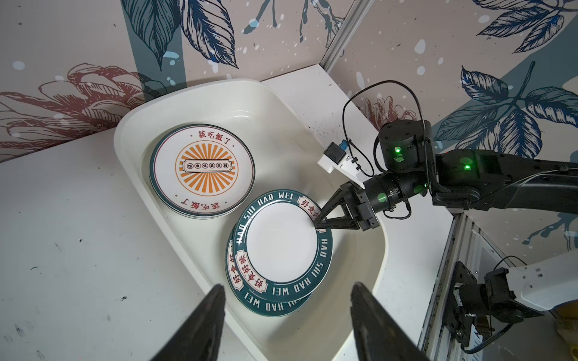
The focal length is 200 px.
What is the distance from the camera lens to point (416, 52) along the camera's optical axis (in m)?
0.610

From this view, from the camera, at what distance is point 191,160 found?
384mm

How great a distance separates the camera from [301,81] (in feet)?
2.233

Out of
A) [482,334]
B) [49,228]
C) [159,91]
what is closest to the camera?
[49,228]

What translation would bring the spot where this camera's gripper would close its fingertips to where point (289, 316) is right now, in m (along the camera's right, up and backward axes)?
(0.003, -0.180, -0.262)

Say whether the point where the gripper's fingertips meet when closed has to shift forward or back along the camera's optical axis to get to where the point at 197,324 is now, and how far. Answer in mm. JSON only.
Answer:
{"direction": "back", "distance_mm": 25}

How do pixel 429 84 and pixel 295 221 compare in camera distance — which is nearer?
pixel 295 221

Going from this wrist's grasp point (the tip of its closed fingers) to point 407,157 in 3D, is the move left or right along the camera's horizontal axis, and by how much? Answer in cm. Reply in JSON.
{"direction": "right", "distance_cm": 18.1}

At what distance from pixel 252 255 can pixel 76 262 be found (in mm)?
247

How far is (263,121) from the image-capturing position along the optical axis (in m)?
0.503

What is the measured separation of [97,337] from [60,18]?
37.6cm

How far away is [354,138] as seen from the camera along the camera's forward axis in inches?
26.04

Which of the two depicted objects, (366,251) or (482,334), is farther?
(482,334)

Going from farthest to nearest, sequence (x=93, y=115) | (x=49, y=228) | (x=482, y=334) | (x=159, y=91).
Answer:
(x=482, y=334) → (x=159, y=91) → (x=93, y=115) → (x=49, y=228)

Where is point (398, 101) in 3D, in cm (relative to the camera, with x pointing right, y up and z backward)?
(38.4, 24.3, -70.7)

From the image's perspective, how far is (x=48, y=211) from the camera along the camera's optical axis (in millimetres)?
294

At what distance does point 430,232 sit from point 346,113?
0.435 metres

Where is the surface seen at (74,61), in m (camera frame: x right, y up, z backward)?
(-0.301, 0.151, -0.286)

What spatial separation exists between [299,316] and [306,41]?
0.688 meters

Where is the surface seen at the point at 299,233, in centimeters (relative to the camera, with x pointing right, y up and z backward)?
(2.4, -10.4, -39.7)

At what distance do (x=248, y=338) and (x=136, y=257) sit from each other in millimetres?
207

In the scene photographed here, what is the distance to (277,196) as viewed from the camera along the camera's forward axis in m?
0.400

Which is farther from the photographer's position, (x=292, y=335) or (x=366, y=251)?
(x=366, y=251)

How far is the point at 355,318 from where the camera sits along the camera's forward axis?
3.47 inches

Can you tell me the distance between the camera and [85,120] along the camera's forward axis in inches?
13.77

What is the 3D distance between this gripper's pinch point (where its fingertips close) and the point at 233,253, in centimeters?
27.4

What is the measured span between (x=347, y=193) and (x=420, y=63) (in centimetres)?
52.7
